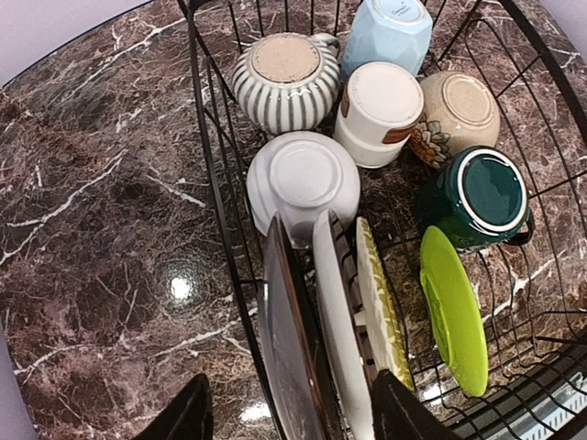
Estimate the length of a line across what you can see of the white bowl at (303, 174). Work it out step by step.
Real size ≈ 9.3 cm
Edges: (250, 201), (358, 176)
Size in the image = √((358 − 250)² + (201 − 176)²) = 111 px
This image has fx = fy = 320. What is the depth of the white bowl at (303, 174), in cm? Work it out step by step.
Depth = focal length × real size ÷ size in the image = 320 × 9.3 ÷ 111 = 26.8 cm
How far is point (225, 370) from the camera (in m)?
0.297
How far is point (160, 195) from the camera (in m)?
0.336
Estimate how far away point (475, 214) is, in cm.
20.9
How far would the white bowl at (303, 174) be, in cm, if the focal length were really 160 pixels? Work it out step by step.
Depth = focal length × real size ÷ size in the image = 160 × 9.3 ÷ 111 = 13.4 cm
